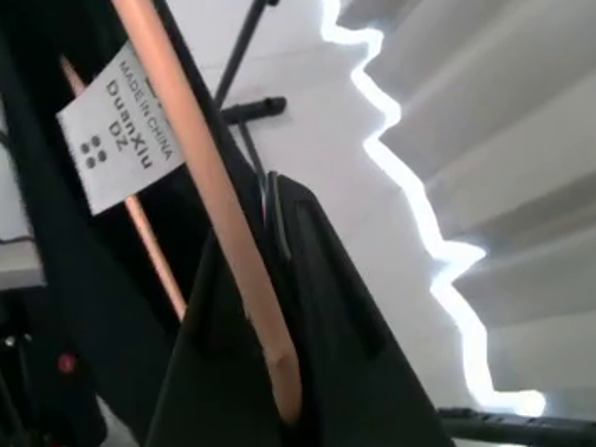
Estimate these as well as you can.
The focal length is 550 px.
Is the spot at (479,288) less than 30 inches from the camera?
No.

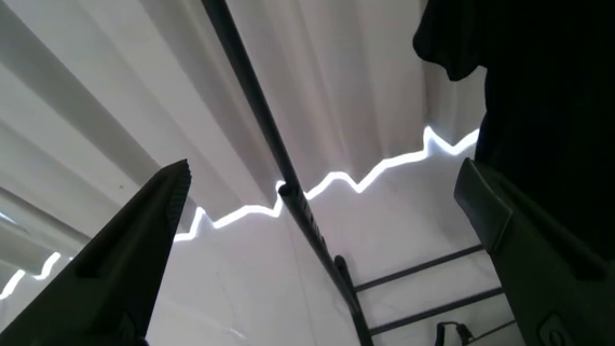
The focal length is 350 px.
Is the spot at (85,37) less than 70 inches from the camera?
Yes.

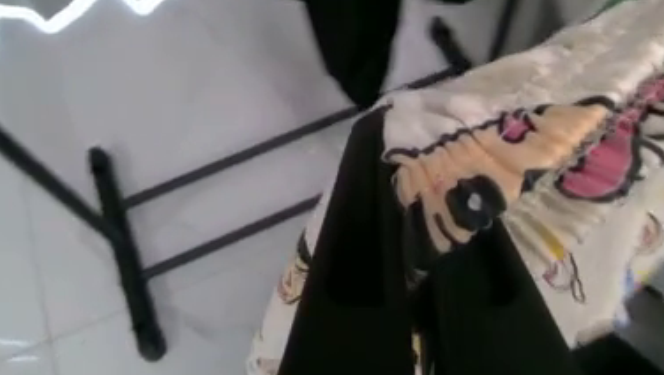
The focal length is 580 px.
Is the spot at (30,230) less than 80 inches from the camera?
Yes.

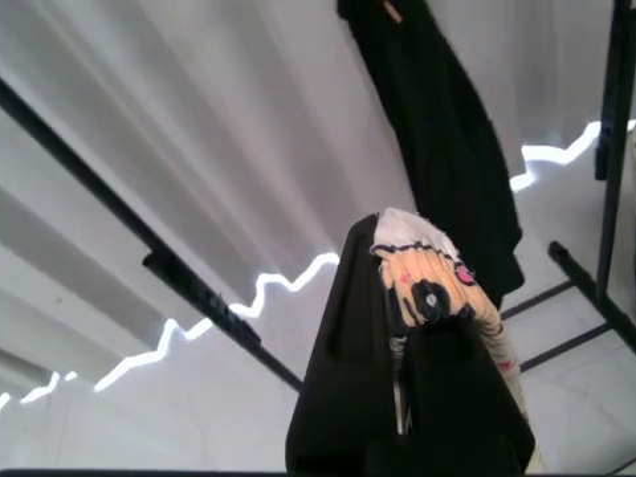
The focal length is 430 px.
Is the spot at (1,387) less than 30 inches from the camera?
No.

